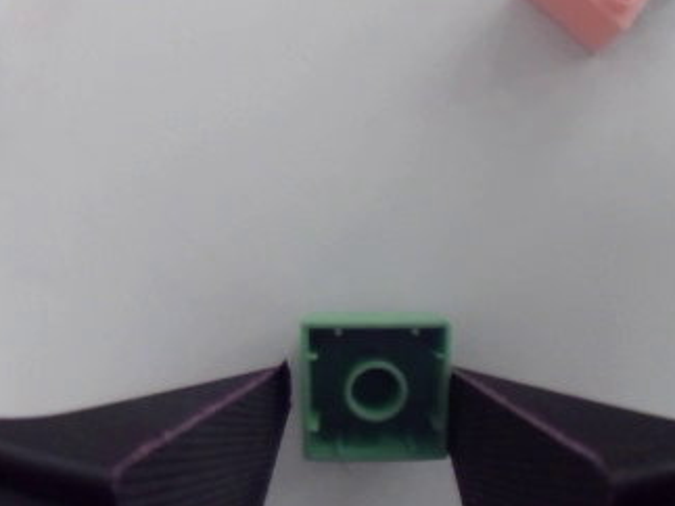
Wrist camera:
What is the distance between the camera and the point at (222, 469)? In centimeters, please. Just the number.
6.9
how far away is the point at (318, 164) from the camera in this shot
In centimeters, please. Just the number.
12.1
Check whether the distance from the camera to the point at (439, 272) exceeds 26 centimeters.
no
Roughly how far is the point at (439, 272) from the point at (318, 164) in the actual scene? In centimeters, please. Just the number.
4.2
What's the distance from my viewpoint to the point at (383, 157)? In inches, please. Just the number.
4.7
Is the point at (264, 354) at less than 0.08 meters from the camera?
no
